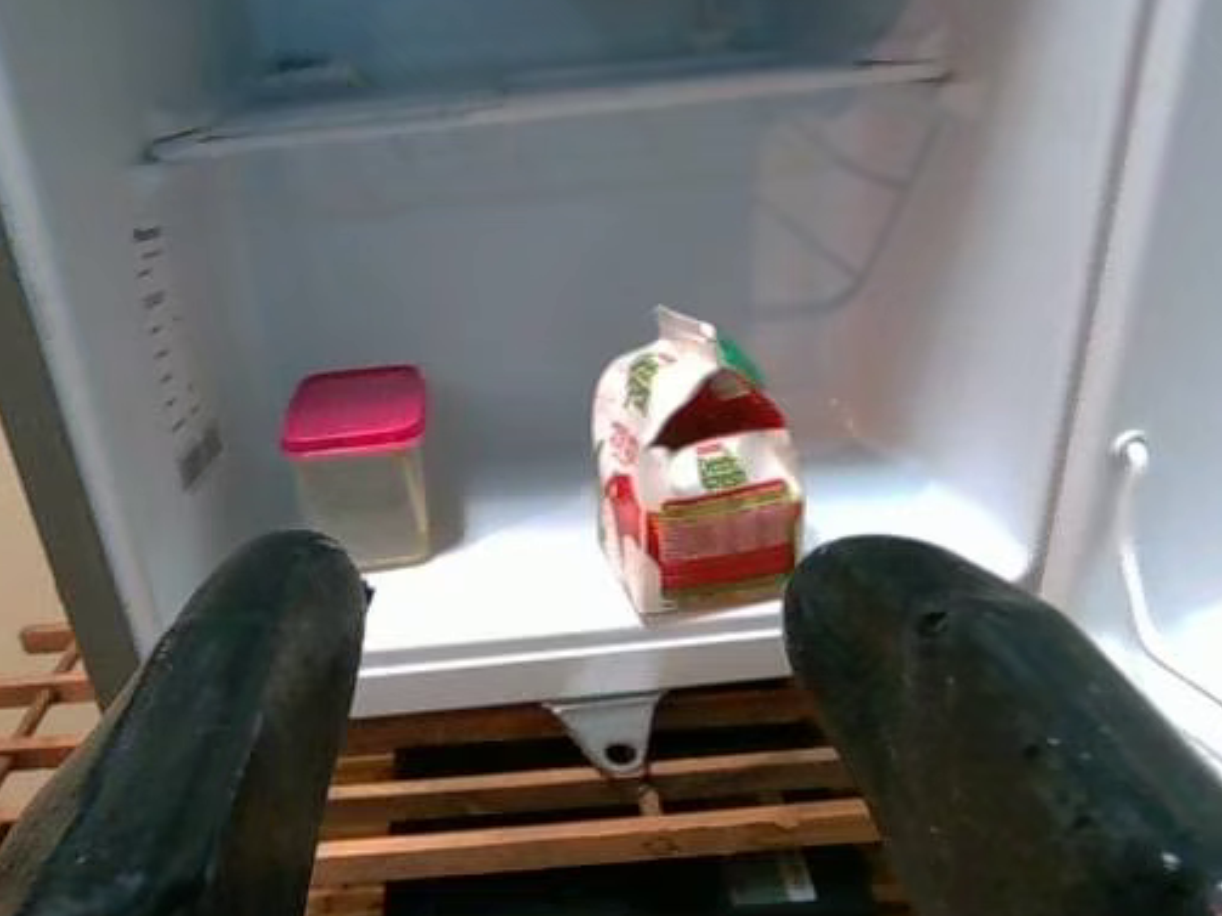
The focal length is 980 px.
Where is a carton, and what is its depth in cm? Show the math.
Position in the image: (700, 489)
Edges: (653, 341), (725, 591)
Size in the image = sqrt((725 - 653)^2 + (591 - 341)^2) = 260 px
Actual size: about 10.0 cm
Depth = focal length * actual size / size in the image = 980 * 10.0 / 260 = 37.7 cm
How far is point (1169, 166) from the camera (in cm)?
23.1
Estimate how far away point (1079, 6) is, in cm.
31.8
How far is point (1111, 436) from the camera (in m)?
0.256
